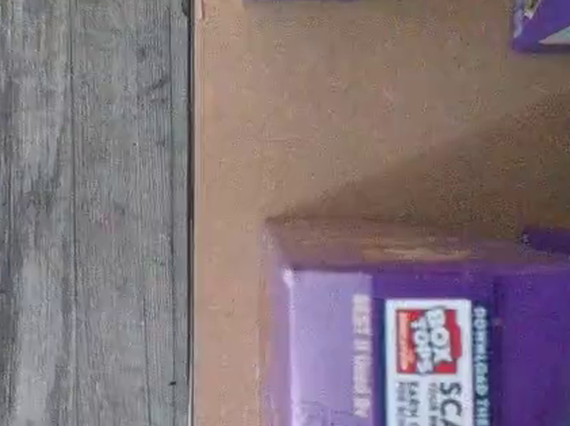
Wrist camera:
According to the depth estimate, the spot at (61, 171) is 15.2 in from the camera.
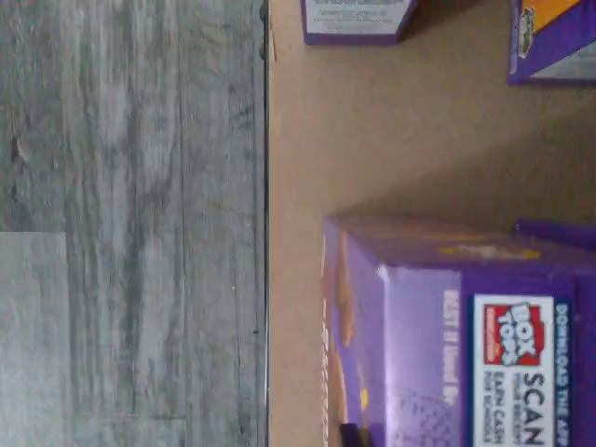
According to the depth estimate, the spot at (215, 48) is 14.1 in from the camera.
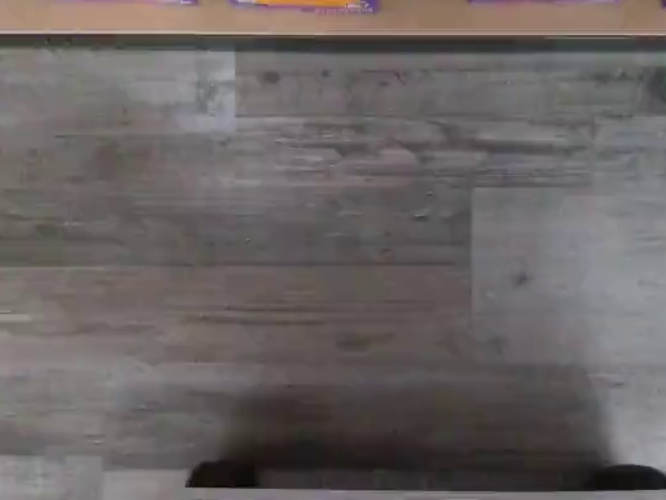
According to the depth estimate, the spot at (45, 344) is 31.6 in from the camera.
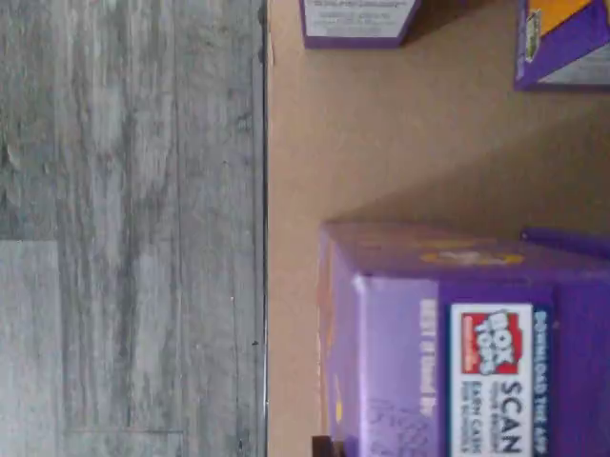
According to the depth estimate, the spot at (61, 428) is 14.7 in from the camera.
